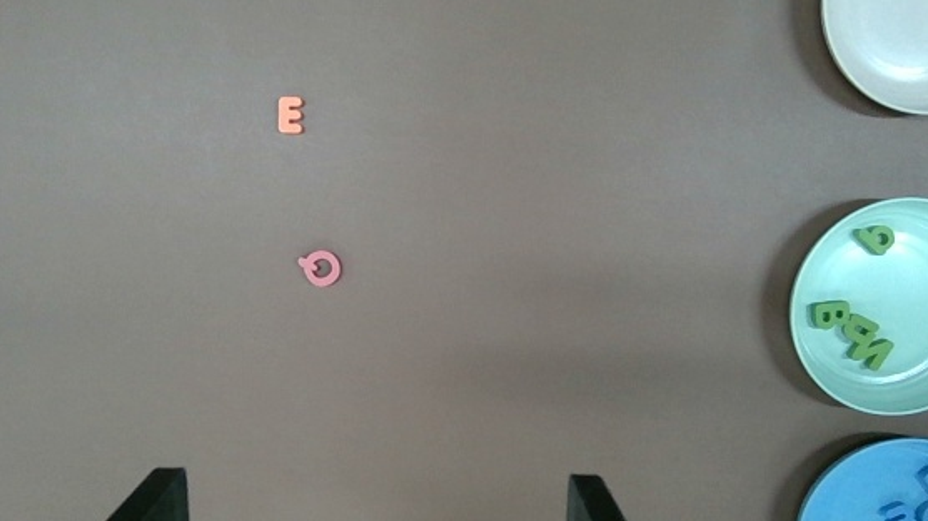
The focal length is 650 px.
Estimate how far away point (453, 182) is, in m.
0.587
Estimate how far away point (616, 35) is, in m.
0.572
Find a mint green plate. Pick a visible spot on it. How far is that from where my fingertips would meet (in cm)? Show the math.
Where the fingertips would meet: at (378, 505), depth ≈ 16.4 cm
Mint green plate: at (898, 288), depth ≈ 59.1 cm
Forward = object depth − fingertip depth = 59.1 − 16.4 = 42.7 cm
Right of the fingertips ≈ 45.2 cm
Down from the fingertips ≈ -3.7 cm
Distance = √(forward² + right² + down²) = √(42.7² + 45.2² + (-3.7)²) = 62.3 cm
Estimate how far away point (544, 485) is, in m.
0.618
